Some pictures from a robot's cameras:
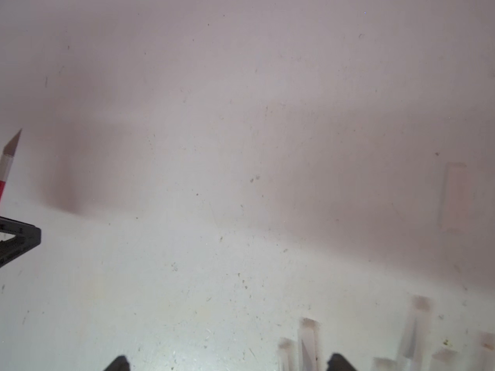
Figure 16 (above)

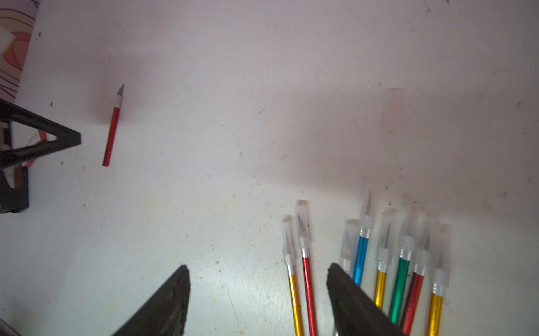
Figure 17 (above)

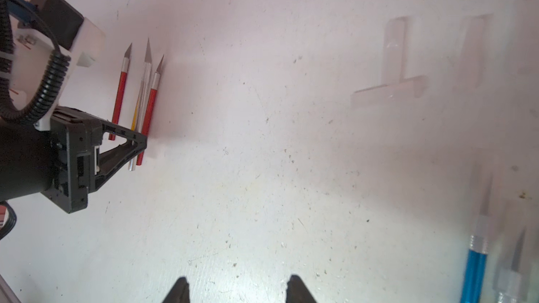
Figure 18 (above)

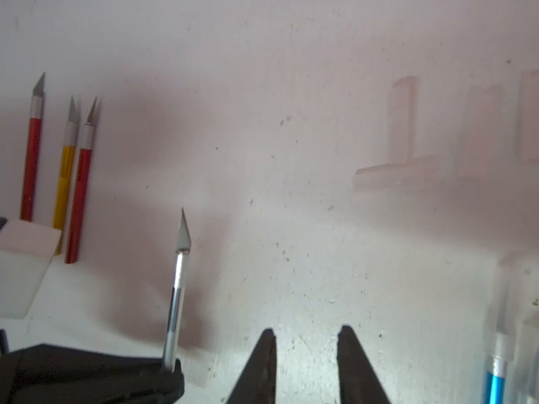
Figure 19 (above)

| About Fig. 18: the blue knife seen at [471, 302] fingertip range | 14.7 cm |
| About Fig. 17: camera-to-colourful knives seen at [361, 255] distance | 18.4 cm |
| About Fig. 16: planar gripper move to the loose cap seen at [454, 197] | right by 15.3 cm and up by 2.0 cm |
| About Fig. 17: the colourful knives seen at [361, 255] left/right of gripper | right |
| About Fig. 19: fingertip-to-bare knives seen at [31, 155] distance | 32.8 cm |
